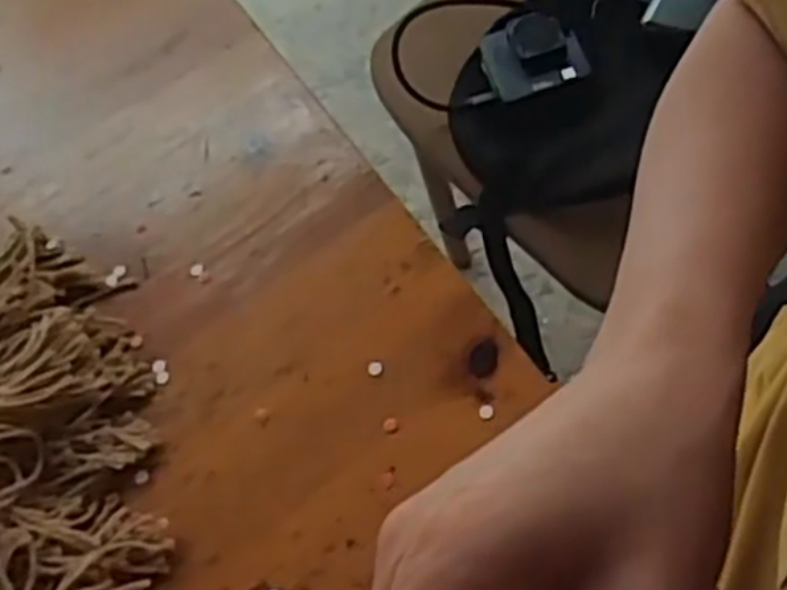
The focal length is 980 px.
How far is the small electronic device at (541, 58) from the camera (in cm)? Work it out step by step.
Endpoints: (482, 71), (576, 38)
Actual size ~ 8.3 cm
Size in the image = sqrt((576 - 482)**2 + (71 - 38)**2) = 100 px
Distance = focal length * actual size / size in the image = 980 * 8.3 / 100 = 81.3 cm
